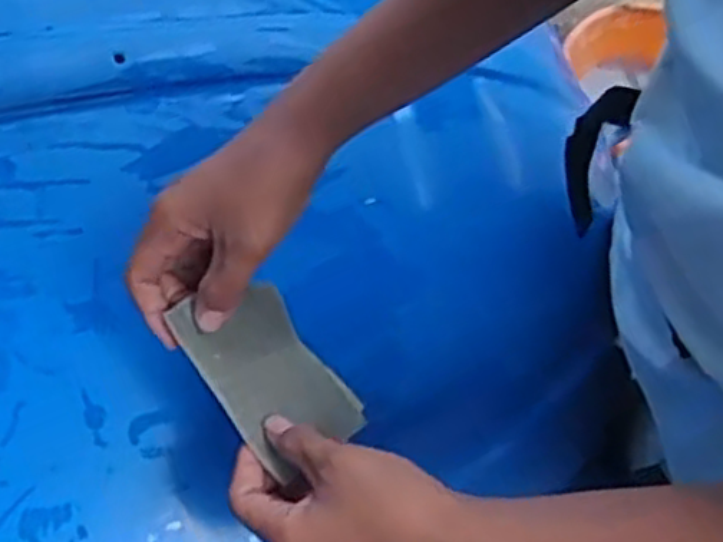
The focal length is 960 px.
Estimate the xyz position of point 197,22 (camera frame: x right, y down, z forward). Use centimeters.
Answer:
(-11.7, -17.8, 69.1)

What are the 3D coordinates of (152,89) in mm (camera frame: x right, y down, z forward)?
(-143, -125, 667)

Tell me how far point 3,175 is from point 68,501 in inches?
8.20

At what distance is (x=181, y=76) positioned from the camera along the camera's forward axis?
0.68m

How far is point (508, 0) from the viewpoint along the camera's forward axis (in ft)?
1.64

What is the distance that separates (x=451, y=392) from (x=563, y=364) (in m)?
0.14

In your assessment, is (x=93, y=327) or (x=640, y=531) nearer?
(x=640, y=531)

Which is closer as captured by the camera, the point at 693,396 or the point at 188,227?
the point at 188,227

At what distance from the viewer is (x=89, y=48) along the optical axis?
662mm

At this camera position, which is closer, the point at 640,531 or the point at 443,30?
the point at 640,531

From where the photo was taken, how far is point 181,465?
612 millimetres

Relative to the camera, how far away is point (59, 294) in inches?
24.01

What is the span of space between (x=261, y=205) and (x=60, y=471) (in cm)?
22.3

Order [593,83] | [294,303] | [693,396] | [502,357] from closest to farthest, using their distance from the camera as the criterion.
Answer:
[693,396] < [294,303] < [502,357] < [593,83]

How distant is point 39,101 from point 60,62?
0.03 m

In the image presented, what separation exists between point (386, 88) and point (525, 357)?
324 millimetres

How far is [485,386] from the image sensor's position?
72.1cm

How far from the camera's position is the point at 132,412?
606mm

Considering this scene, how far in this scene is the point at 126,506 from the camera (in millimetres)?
596

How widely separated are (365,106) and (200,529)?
28.7 cm

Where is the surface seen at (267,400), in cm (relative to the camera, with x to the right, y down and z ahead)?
(-5.2, 7.2, 53.5)

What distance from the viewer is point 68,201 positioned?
628 mm

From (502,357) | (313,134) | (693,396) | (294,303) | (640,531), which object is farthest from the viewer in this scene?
(502,357)
